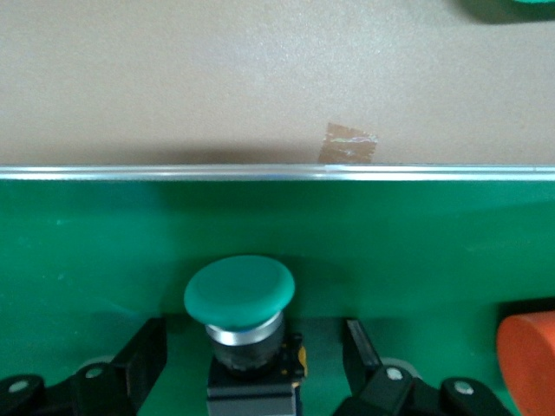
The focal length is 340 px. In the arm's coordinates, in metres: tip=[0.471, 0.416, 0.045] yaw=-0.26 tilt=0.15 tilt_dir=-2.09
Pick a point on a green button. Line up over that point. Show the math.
Green button: at (239, 295)
Spot straight below the gripper: (257, 331)
Offset right in the picture ~ -0.001 m
Offset up in the picture ~ 0.040 m
Picture right, in the arm's axes = (cos(yaw), sin(yaw)) = (cos(-0.26), sin(-0.26)) = (0.966, -0.257)
Picture up, in the arm's axes = (-sin(yaw), cos(yaw)) = (0.257, 0.966)
Move = offset right * picture right + offset up * picture up = -0.001 * (0.966, -0.257) + 0.040 * (0.257, 0.966) = (0.009, 0.039) m
Target = tip + move = (0.471, 0.416) + (0.009, 0.039) = (0.480, 0.455) m
Length of the move = sqrt(0.009**2 + 0.039**2) = 0.040 m
Lined up already (within 0.02 m)? 0.040 >= 0.02, so no
